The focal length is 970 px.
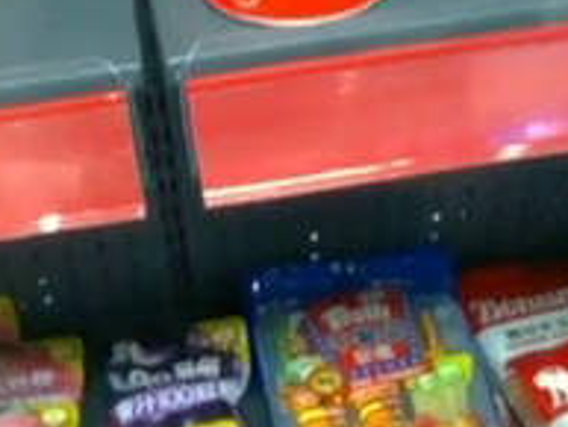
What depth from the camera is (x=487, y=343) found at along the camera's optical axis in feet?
2.35

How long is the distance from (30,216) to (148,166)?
40mm

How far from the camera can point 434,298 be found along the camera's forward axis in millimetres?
731

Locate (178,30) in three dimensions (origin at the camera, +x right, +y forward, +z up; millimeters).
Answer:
(-35, 316, 58)

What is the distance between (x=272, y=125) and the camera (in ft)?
0.99

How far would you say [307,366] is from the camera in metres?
0.68

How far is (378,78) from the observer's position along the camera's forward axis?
0.984ft

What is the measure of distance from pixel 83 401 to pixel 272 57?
0.47m

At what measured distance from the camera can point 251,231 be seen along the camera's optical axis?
73.8 centimetres

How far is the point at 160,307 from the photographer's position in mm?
768

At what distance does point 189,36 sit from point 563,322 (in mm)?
490

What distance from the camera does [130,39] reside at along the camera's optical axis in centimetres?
31.3

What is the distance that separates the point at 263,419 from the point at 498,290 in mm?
223

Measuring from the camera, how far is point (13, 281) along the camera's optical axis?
2.364ft

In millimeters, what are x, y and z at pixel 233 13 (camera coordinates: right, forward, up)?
(-17, 320, 64)

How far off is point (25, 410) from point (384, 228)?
0.31 meters

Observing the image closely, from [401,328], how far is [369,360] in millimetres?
39

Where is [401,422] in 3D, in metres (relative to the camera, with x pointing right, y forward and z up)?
(0.080, 0.648, -0.144)
